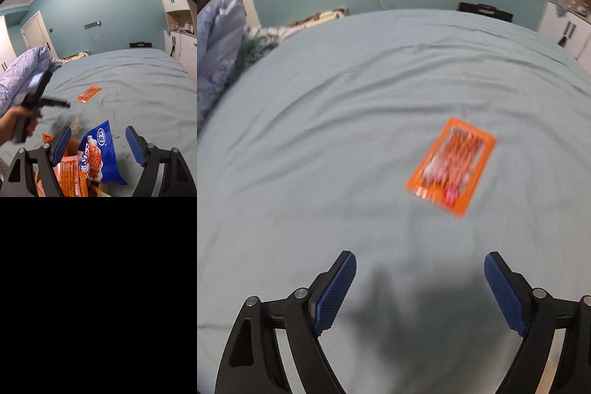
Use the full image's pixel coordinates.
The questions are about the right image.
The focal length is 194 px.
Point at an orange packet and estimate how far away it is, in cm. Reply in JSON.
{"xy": [451, 169], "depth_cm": 20.3}
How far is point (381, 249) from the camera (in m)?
0.172
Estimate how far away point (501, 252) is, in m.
0.175
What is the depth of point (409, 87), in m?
0.250
